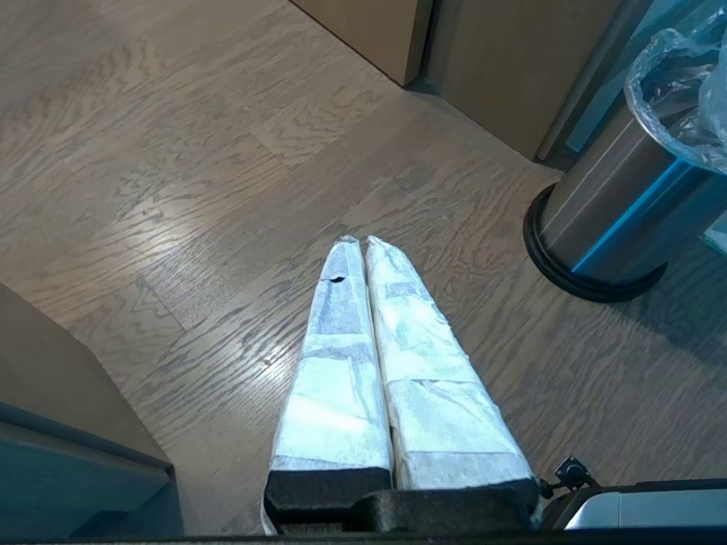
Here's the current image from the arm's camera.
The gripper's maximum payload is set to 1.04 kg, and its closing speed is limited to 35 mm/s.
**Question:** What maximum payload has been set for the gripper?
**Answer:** The maximum payload of the gripper is set to 1.04 kg.

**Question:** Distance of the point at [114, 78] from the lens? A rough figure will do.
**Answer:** It's roughly 40 inches from the lens.

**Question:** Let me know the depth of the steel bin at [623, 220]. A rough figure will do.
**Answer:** Maybe 28 inches.

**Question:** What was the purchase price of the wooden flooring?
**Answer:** The price of the flooring cannot be determined from the photo.

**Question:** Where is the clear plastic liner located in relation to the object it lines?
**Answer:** Inside the metallic bin's top opening.

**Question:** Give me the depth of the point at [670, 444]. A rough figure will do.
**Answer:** Close to 29 inches.

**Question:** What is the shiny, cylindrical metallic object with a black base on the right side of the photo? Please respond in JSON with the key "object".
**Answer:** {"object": "trash can"}

